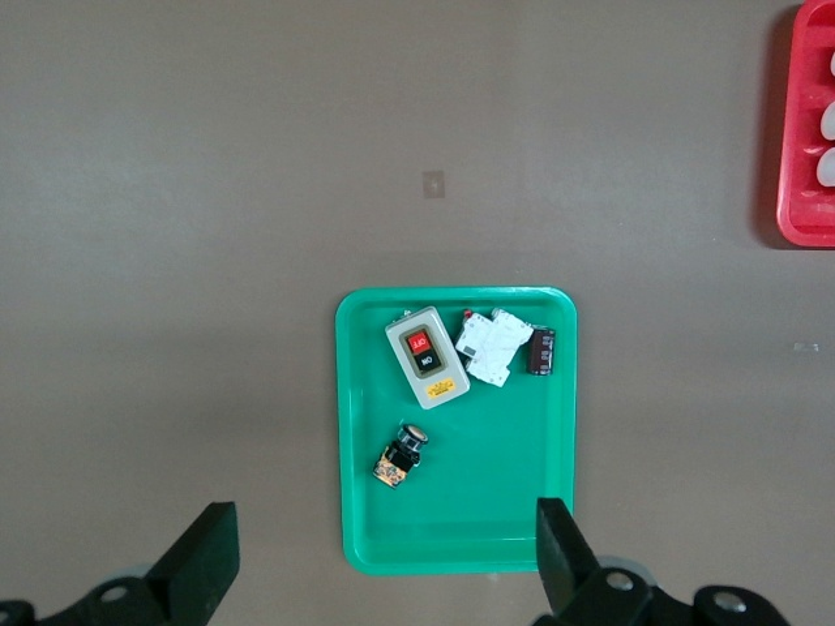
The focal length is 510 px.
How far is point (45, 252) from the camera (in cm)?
55.9
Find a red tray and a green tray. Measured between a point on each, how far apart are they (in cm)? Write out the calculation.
Red tray: pixel (804, 201), depth ≈ 56.6 cm
Green tray: pixel (500, 450), depth ≈ 59.2 cm
Difference across the image ≈ 44.5 cm
Depth difference = 59.2 − 56.6 = 2.6 cm
Total distance = √(difference across the image² + depth difference²) = √(44.5² + 2.6²) = 44.6 cm
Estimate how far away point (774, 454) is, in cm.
60.0
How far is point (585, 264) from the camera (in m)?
0.57
